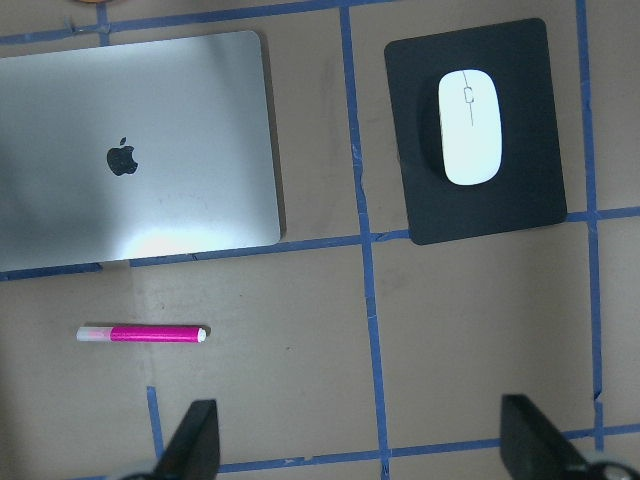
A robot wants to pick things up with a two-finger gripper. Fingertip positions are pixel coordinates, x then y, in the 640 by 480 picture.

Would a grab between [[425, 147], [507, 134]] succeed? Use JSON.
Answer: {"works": true}

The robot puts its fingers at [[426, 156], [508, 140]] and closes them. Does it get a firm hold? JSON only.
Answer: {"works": true}

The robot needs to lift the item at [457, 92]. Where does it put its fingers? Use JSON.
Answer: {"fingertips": [[426, 133], [504, 126]]}

